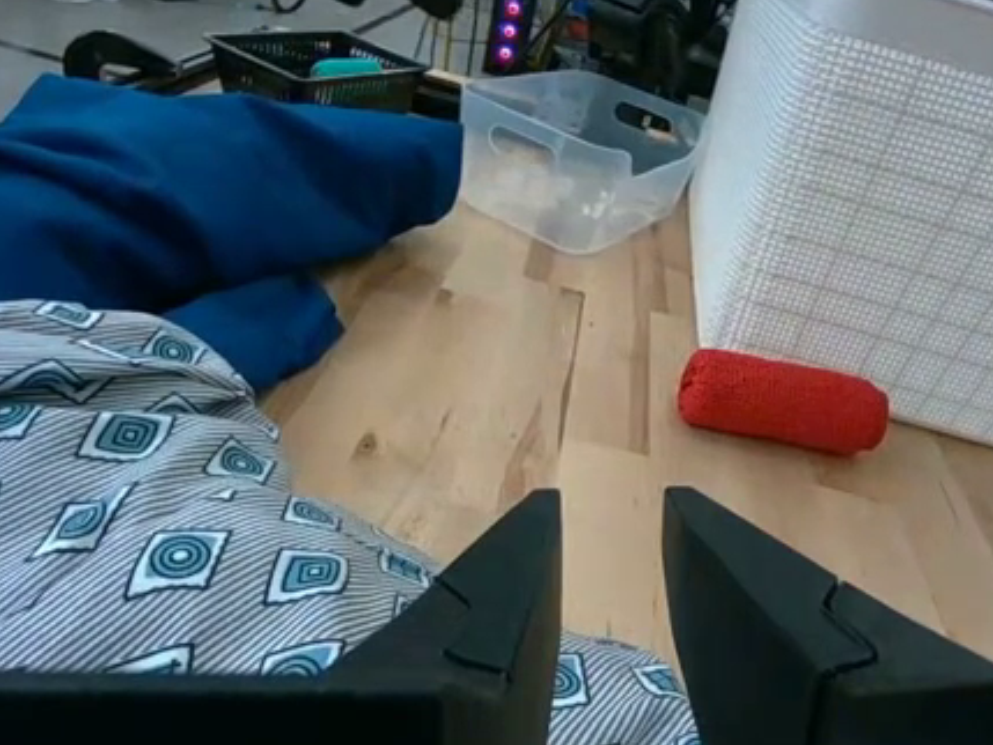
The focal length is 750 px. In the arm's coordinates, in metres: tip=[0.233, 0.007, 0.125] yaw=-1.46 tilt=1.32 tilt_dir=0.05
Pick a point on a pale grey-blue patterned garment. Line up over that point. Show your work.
Pale grey-blue patterned garment: pixel (56, 524)
Going straight down, the gripper lands: below the picture
Offset right in the picture ~ -0.106 m
Offset up in the picture ~ 0.035 m
Picture right, in the arm's axes = (cos(yaw), sin(yaw)) = (cos(-1.46), sin(-1.46)) = (0.111, -0.994)
Picture up, in the arm's axes = (-sin(yaw), cos(yaw)) = (0.994, 0.111)
Move = offset right * picture right + offset up * picture up = -0.106 * (0.111, -0.994) + 0.035 * (0.994, 0.111) = (0.023, 0.109) m
Target = tip + move = (0.233, 0.007) + (0.023, 0.109) = (0.256, 0.116) m
Distance to move = sqrt(0.023**2 + 0.109**2) = 0.111 m
Lined up to begin with (within 0.02 m)? 0.111 >= 0.02, so no
